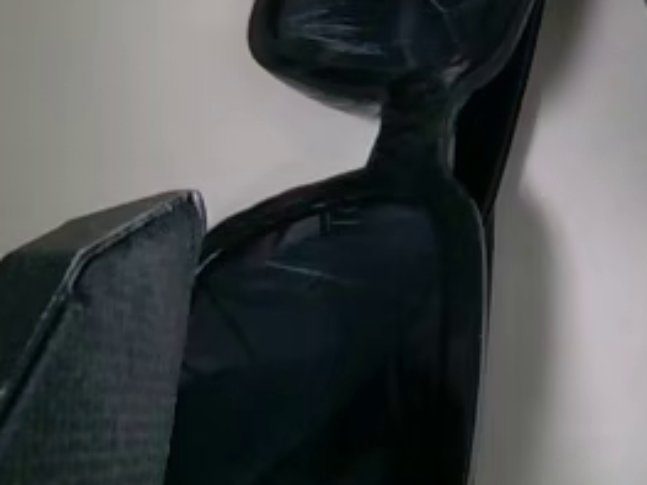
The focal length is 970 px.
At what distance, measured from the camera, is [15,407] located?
0.067 metres

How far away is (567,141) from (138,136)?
2.88 inches

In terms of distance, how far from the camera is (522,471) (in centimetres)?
14.0

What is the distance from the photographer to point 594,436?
0.140 m

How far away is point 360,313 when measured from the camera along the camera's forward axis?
129 mm

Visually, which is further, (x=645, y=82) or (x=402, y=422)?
(x=645, y=82)

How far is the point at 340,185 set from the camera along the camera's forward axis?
13.8 cm

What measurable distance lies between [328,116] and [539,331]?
5.2 cm

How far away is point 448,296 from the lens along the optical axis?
0.127 meters

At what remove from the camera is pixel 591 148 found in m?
0.161

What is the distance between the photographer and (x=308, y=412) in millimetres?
124

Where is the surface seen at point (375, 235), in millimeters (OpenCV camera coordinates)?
(7, -1, 132)

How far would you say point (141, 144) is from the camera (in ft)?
0.555

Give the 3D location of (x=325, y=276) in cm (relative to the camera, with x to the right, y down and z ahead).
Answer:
(0.1, 0.4, 13.2)

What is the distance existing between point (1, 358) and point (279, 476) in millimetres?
57

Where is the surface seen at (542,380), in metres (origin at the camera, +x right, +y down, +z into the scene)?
(0.033, 0.021, 0.145)

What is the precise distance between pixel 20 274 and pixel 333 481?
55 millimetres

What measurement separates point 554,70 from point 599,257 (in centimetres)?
3.7

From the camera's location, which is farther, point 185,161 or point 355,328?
point 185,161
